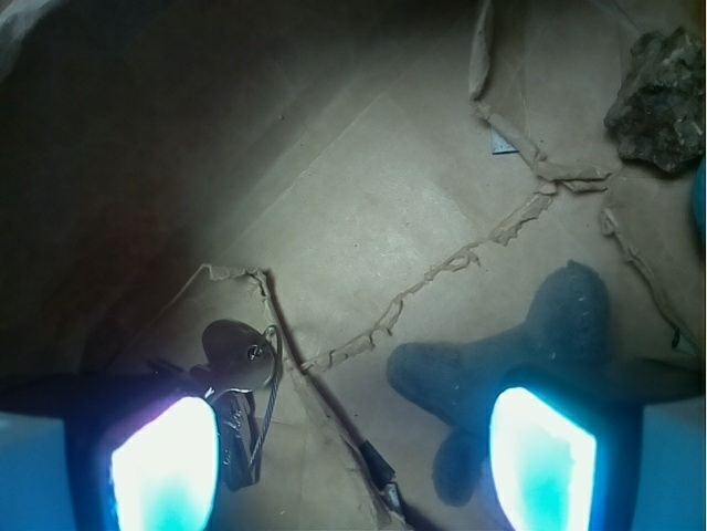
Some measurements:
**How far off is pixel (517, 151) from whoever took this picture? Use millimetres. Roughly is fine. Number only.**
111

**How far off is pixel (241, 114) from whoever took this picture? Use millimetres. Roughly is fine. Number only.**
131

**How far off is pixel (415, 138) from whoever took this picture? Use millimetres. Roughly is fine. Number only.**
123

**How far off is pixel (224, 263) from whoever took this picture? Use millimetres. Roughly is fine. Number only.**
144

**How far off is pixel (485, 101) from whoever took this picture? Use millimetres. Roughly is fine. Number only.**
114

**How far off is pixel (358, 434) from whoever took this picture? Use millimetres. Roughly is fine. Number only.**
120

